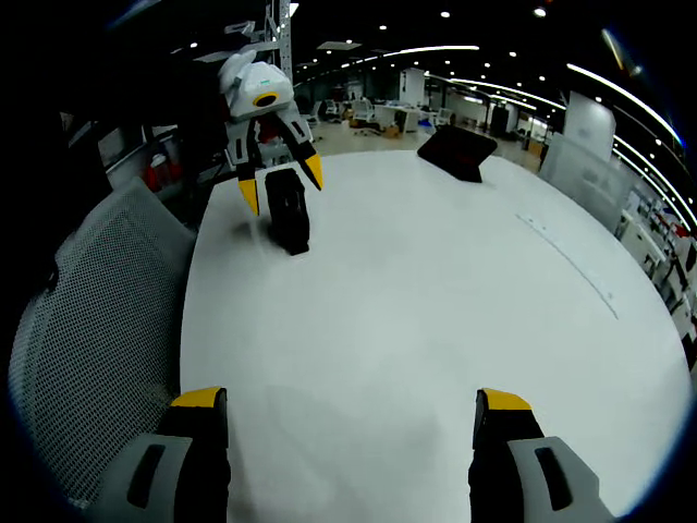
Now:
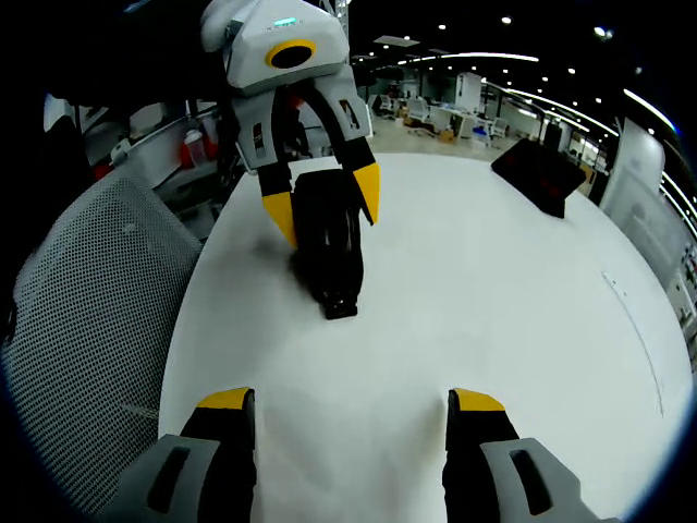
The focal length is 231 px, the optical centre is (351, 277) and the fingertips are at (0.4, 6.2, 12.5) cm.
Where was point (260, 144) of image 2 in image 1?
[239, 150]
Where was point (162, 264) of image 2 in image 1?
[166, 255]
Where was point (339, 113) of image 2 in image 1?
[292, 129]
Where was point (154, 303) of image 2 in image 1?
[160, 290]
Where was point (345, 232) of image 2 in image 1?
[296, 200]
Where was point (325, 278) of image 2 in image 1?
[286, 230]
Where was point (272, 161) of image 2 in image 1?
[245, 161]
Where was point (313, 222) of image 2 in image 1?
[277, 195]
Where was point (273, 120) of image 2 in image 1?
[248, 137]
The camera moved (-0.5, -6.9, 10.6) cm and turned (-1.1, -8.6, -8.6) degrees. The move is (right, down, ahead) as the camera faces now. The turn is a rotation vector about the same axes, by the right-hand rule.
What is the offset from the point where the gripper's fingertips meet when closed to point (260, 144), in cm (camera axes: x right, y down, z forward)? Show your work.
Match in image 1: (239, 150)
Lens distortion: too large to triangulate
Estimated depth ≈ 13.6 cm
Right of the camera ≈ -6.4 cm
Down from the camera ≈ -9.5 cm
From the fingertips = (right, down, depth) - fingertips = (-6.4, -9.5, 13.6) - (0.4, 6.2, 12.5) = (-6.8, -15.7, 1.1) cm
Between the fingers? no
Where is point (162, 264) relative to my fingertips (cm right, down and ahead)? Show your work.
Match in image 1: (166, 255)
Lens distortion: large, but it has little effect on this depth
With the camera's turn undone = (166, 255) rotated by (1.1, 8.6, 8.6) degrees = (222, 230)
Disparity in x = 222 - 162 = 60 px
Pixels from centre = 222 - 351 = -129 px
Depth = (focal length × move right - pixels from centre × move ahead) / disparity = (231 × (-0.5) - (-129) × 10.6) / 60 = (-115.5 - (-1367.4)) / 60 = 1251.9 / 60 = 20.9 cm
Right of the camera ≈ -22.6 cm
Down from the camera ≈ -1.6 cm
From the fingertips = (right, down, depth) - fingertips = (-22.6, -1.6, 20.9) - (0.4, 6.2, 12.5) = (-23.0, -7.8, 8.4) cm
Between the fingers? no
